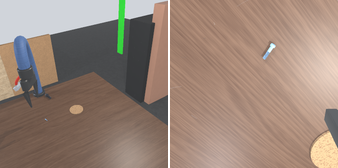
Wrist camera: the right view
**How far is the bolt seen at (269, 50) to the coaster seen at (326, 153)? Answer in cm. Use a full sentence.**
The segment joining the bolt seen at (269, 50) and the coaster seen at (326, 153) has a length of 19.5 centimetres.

**What's the camera's distance to the coaster seen at (326, 153)? Answer in cm. Use a full sentence.**
The coaster seen at (326, 153) sits 34.5 centimetres from the camera.

**How distant is the spot at pixel (194, 4) from the spot at pixel (179, 133)? Answer in cm. Use a full sentence.**
The actual distance between the spot at pixel (179, 133) and the spot at pixel (194, 4) is close to 18.1 centimetres.

**At what distance from the camera does the bolt seen at (269, 50) appear? Answer in cm. Use a full sentence.**
Measured from the camera, the bolt seen at (269, 50) is 26.0 centimetres away.

**What is the direct line distance between the spot at pixel (309, 37) and the spot at pixel (306, 74)? Answer in cm. Use a full sentence.**
Measured point to point, the spot at pixel (309, 37) and the spot at pixel (306, 74) are 4.8 centimetres apart.

**Which of the two, the spot at pixel (179, 133) or the spot at pixel (316, 69), is further from the camera? Use a full sentence.**
Between the spot at pixel (316, 69) and the spot at pixel (179, 133), the one that lies farther from the camera is the spot at pixel (179, 133).

**is the camera less than 60 centimetres away from the spot at pixel (309, 37)**
Yes

**How far into the scene is the spot at pixel (306, 74), counting from the camera? Answer in cm. Use a full sentence.**
The spot at pixel (306, 74) is at a depth of 28.2 centimetres.

